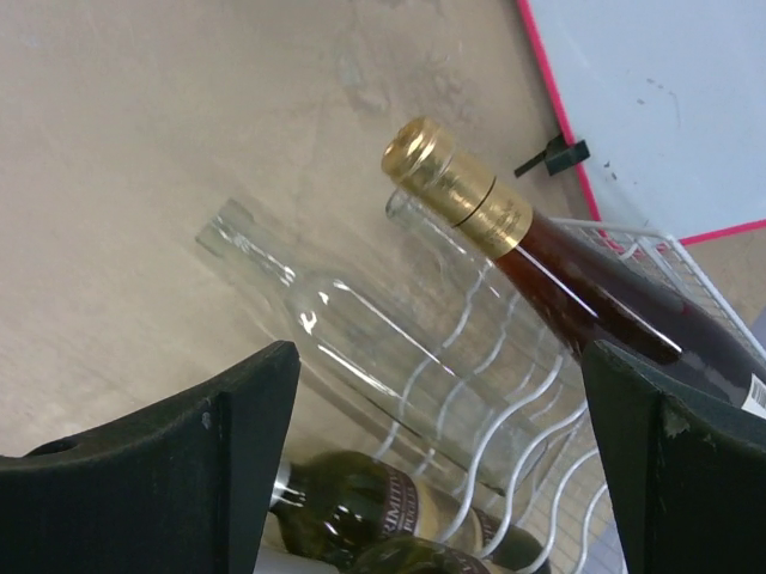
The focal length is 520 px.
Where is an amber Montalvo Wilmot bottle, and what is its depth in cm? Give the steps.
Location: (593, 298)
Endpoints: (563, 341), (619, 260)
Apparent size = sqrt((619 - 563)**2 + (341 - 260)**2) = 98 px
Physical size ~ 4.7 cm
Depth = focal length * physical size / apparent size = 520 * 4.7 / 98 = 24.9 cm
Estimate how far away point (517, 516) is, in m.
0.45
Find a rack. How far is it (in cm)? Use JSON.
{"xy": [553, 501], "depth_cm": 45.7}
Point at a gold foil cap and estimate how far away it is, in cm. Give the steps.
Location: (441, 173)
Endpoints: (395, 138), (482, 202)
Apparent size = sqrt((482 - 395)**2 + (202 - 138)**2) = 108 px
Physical size ~ 4.2 cm
Depth = focal length * physical size / apparent size = 520 * 4.2 / 108 = 20.2 cm
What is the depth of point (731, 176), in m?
0.35
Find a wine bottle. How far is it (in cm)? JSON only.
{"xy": [348, 502], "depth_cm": 30.1}
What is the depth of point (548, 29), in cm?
33.5
